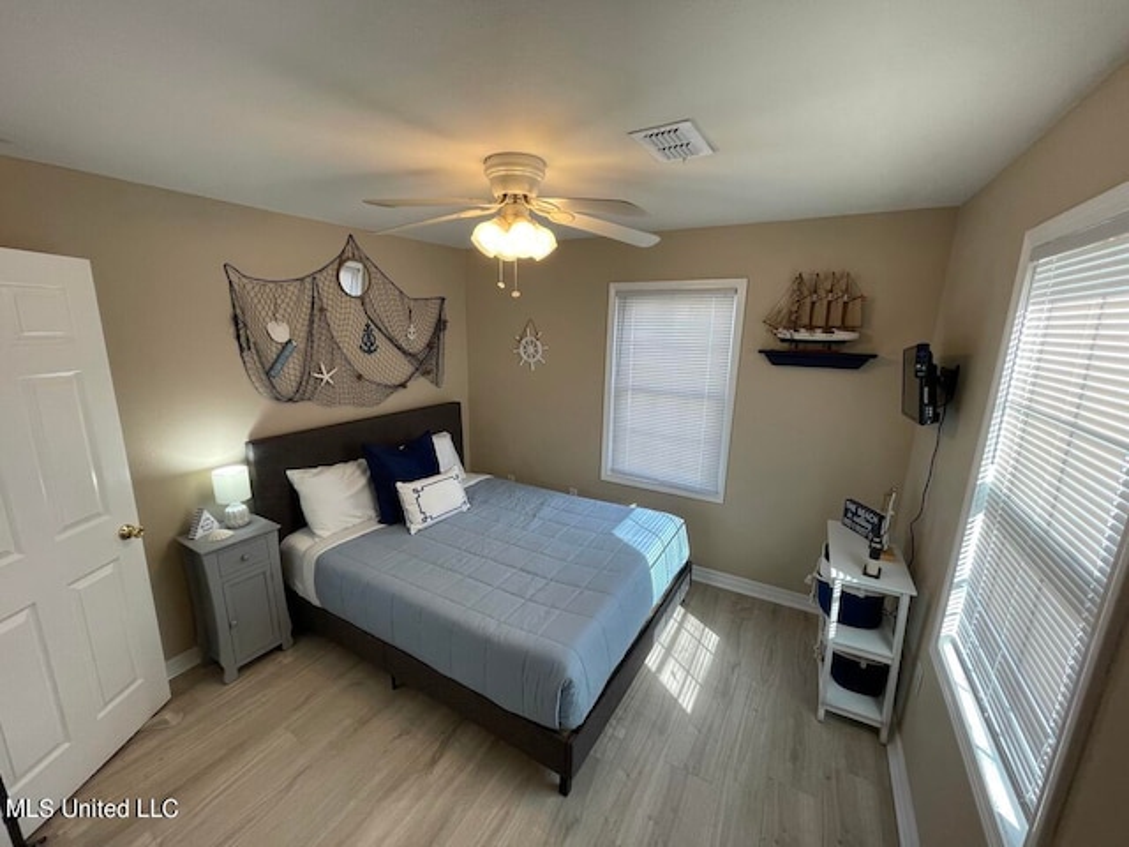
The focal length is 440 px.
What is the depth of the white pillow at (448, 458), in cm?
347.6
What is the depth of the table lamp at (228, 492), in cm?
235.5
